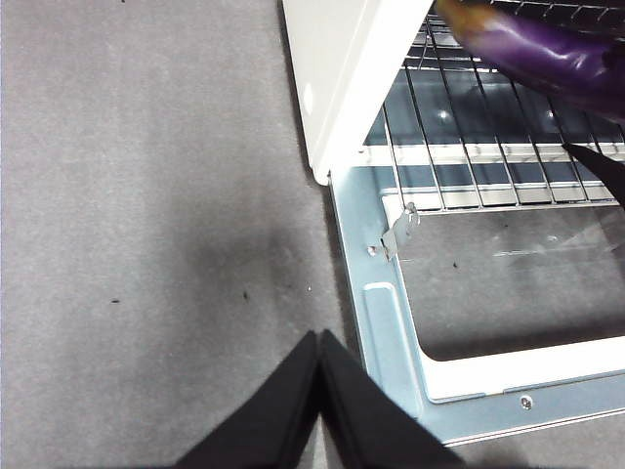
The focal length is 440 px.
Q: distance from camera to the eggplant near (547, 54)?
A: 23.5 cm
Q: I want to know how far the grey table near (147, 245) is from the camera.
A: 27.7 cm
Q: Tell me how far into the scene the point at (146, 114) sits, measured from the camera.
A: 31.6 cm
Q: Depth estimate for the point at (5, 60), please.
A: 31.2 cm
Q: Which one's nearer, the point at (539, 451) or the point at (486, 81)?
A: the point at (539, 451)
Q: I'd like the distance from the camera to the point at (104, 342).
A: 24.9 cm
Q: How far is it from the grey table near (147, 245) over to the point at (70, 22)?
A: 19.6 cm
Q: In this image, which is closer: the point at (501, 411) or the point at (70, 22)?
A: the point at (501, 411)
